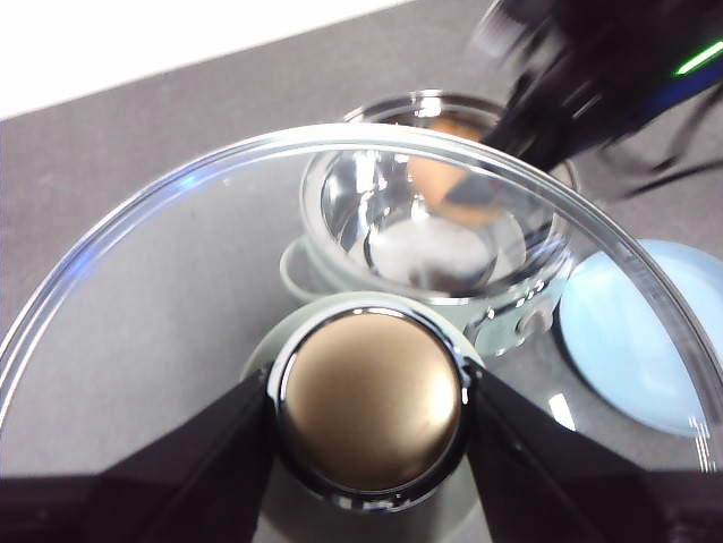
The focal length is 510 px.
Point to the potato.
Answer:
(448, 179)

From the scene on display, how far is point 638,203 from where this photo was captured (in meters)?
0.593

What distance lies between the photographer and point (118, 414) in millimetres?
494

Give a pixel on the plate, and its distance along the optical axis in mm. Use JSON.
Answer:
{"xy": [645, 339], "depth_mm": 493}

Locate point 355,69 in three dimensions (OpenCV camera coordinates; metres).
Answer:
(-0.009, -0.297, 0.758)

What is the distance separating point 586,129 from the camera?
0.905 ft

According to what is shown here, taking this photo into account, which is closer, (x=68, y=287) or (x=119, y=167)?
(x=68, y=287)

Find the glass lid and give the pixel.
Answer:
[147,305]

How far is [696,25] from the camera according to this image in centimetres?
22.4

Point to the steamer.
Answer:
(338, 213)

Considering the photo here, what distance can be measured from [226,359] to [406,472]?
1.466 ft

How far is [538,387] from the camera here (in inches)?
18.98

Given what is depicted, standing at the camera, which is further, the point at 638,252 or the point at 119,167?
the point at 119,167

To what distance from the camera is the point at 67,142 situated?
72.4cm

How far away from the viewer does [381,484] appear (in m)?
0.099

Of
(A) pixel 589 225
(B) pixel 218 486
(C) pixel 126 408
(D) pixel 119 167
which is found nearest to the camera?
(B) pixel 218 486

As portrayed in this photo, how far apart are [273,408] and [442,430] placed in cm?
3.7

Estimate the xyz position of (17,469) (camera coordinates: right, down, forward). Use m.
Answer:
(-0.310, 0.179, 0.469)

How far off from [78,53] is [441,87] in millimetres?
508

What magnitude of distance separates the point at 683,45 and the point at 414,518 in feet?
0.777

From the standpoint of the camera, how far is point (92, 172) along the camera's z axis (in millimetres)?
687
